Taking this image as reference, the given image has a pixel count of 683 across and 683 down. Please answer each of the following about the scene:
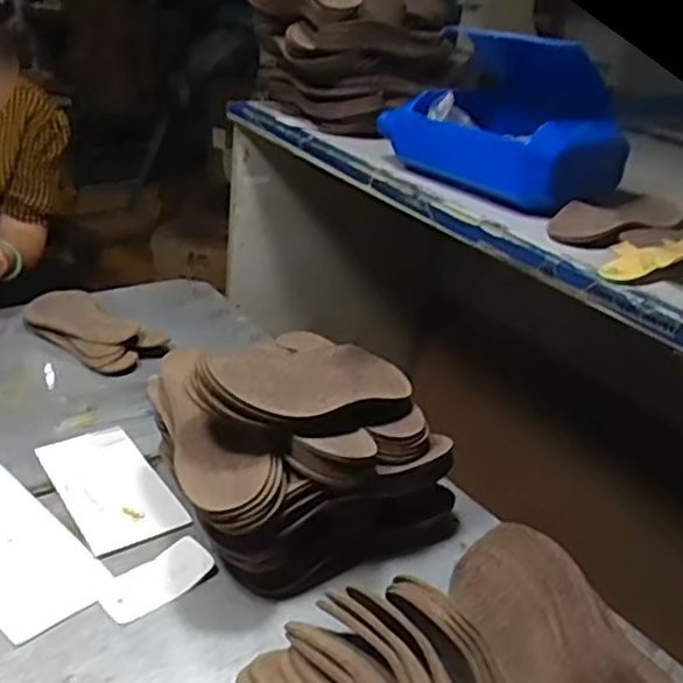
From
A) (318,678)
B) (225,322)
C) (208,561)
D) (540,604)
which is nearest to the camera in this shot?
(318,678)

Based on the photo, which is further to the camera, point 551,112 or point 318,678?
point 551,112

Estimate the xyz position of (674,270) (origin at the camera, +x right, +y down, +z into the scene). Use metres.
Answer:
(0.295, -0.062, 0.639)

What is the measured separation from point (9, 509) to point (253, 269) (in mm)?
718

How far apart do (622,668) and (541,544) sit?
0.391 feet

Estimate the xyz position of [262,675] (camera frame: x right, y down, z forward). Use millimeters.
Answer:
(-62, 264, 571)

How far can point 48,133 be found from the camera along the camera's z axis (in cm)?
121.4

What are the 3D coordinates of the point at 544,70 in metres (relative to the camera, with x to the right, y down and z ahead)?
(0.228, -0.304, 0.810)

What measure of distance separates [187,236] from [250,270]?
0.728 meters

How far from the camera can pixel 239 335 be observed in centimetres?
113.2

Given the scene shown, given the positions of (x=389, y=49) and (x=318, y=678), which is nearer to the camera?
(x=318, y=678)

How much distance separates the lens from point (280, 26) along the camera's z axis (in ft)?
3.328

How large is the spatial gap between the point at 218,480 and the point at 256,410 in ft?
0.239

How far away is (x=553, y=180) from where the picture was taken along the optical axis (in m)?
0.746

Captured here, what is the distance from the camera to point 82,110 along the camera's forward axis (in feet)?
8.253

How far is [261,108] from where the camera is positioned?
1.134m

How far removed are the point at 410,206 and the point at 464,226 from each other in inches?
3.53

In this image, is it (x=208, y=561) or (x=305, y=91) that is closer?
(x=208, y=561)

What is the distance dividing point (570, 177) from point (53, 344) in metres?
0.722

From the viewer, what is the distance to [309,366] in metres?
0.705

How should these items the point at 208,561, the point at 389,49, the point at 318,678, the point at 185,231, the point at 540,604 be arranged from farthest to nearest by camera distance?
the point at 185,231 > the point at 389,49 > the point at 208,561 > the point at 540,604 > the point at 318,678

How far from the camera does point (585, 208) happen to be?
73.3 cm

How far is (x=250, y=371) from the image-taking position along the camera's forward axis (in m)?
0.676
